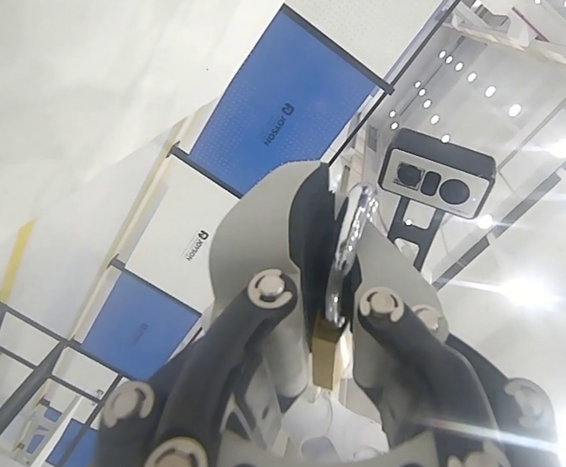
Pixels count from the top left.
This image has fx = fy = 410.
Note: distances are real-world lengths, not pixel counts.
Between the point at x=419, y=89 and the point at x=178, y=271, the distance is 6.54 meters.
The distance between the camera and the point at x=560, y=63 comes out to 6.00 meters.
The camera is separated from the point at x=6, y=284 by 2.28 meters.
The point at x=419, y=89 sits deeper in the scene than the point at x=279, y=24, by 5.31 meters.
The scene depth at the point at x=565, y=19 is 6.03 meters.
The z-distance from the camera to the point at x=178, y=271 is 4.36 meters.
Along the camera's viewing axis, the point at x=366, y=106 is 3.04 meters out.
